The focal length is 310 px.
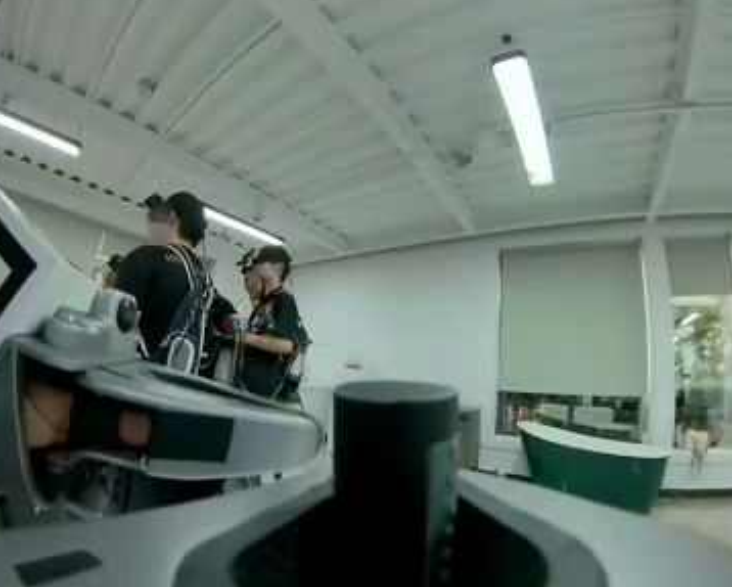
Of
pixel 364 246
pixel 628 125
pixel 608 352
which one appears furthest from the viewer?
pixel 364 246

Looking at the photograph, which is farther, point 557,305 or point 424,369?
point 424,369

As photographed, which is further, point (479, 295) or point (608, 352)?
point (479, 295)

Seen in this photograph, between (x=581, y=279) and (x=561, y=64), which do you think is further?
(x=581, y=279)

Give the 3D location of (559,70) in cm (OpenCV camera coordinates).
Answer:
(115.2, -141.5, 147.8)

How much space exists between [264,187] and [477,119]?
228.3 centimetres

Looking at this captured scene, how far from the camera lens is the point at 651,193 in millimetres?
2128

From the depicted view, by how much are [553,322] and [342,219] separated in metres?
2.747

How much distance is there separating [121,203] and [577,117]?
509.4 centimetres

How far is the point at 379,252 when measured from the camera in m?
4.271

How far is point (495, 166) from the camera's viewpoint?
98.86 inches

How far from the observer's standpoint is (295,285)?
16.755 ft

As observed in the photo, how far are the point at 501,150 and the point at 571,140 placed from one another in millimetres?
567

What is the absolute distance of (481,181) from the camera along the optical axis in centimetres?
275.6

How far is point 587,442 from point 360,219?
3.381 meters

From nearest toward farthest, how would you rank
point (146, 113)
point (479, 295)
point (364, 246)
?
point (146, 113) < point (479, 295) < point (364, 246)

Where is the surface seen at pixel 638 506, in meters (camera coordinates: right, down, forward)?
(1.978, 1.562, 1.454)

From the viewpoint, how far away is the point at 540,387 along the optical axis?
9.192ft

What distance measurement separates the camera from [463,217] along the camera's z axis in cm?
306.1

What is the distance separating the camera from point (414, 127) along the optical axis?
2185 millimetres

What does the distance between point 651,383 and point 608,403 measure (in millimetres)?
471

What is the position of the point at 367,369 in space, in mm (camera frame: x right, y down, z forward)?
(5, 984, 3945)

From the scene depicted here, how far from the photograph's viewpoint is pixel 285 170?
116.47 inches
